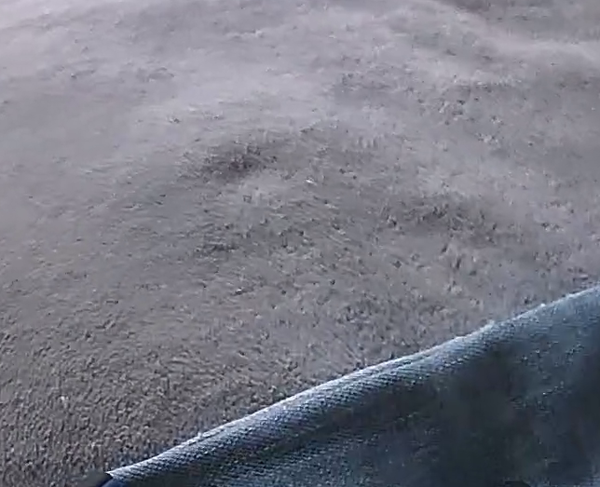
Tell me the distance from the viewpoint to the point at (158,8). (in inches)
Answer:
13 inches.
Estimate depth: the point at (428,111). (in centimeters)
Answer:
26 centimeters.
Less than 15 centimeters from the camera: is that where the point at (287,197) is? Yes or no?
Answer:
No.
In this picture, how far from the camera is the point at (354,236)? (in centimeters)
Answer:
21 centimeters.
